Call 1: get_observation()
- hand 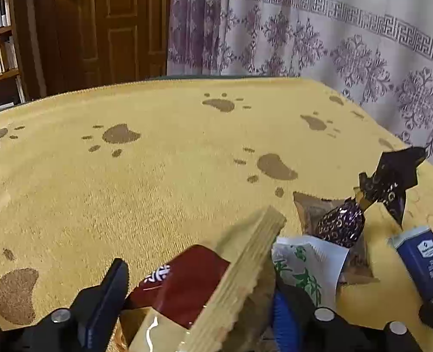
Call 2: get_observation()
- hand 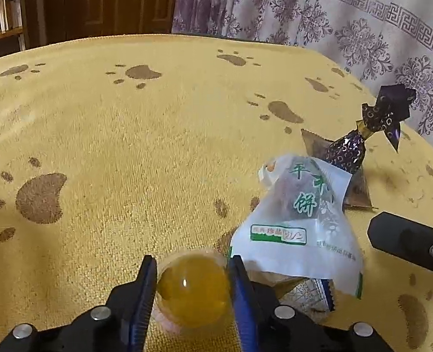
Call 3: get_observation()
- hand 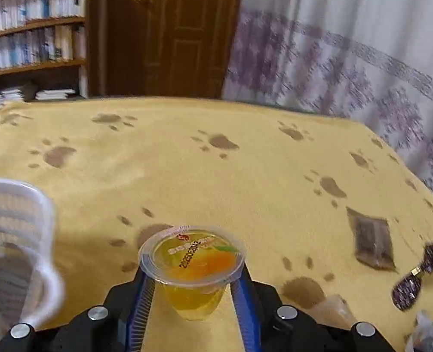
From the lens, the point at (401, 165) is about forty-seven centimetres away.
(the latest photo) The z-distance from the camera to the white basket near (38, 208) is fifteen centimetres.
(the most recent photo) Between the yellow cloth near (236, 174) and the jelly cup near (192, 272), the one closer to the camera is the jelly cup.
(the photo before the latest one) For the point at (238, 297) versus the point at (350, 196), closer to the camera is the point at (238, 297).
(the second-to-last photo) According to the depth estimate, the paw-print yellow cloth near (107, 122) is twenty-one centimetres from the camera.
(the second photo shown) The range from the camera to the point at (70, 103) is twenty-two centimetres.
